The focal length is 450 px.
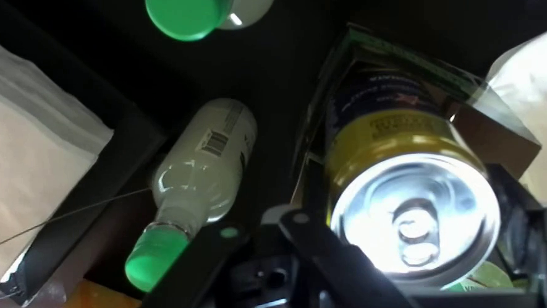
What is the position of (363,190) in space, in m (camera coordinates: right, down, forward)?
(0.028, 0.011, 0.140)

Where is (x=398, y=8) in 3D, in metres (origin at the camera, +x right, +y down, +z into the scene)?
(0.086, -0.101, 0.302)

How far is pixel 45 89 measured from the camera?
1.018ft

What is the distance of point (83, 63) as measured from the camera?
312 mm

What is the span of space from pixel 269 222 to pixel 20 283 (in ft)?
1.159

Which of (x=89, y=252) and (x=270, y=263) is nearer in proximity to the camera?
(x=270, y=263)

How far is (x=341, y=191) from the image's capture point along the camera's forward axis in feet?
0.467

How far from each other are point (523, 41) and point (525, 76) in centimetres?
2.5

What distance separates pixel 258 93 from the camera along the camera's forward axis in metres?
0.344

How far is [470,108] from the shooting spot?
8.46 inches

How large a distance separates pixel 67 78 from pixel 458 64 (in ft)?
0.888

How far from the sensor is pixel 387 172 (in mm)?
137

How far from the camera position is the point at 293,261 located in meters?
0.116

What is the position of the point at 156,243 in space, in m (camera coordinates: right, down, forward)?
(-0.053, 0.041, 0.217)

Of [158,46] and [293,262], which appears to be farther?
[158,46]

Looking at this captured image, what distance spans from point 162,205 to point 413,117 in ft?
0.507

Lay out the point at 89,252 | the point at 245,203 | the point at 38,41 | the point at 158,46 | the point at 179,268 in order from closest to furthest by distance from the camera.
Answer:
the point at 179,268, the point at 38,41, the point at 158,46, the point at 245,203, the point at 89,252

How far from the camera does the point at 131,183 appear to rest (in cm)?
36.7

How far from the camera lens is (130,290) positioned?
1.478 feet

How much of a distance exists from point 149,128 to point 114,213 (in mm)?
124

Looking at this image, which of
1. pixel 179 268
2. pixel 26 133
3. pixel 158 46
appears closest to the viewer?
pixel 179 268

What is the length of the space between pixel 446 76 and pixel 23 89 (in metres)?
0.259

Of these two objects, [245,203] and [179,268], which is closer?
[179,268]
